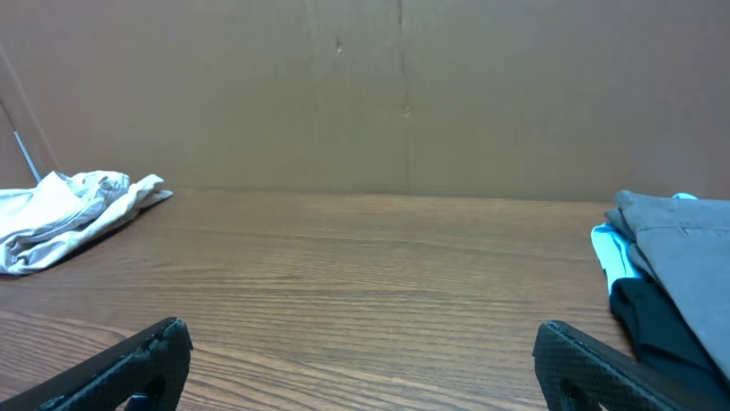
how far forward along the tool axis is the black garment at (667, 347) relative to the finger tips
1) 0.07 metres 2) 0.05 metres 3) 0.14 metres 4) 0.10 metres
3
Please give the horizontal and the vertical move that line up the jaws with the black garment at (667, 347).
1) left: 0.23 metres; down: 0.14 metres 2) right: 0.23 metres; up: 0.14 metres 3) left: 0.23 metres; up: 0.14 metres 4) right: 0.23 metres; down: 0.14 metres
4
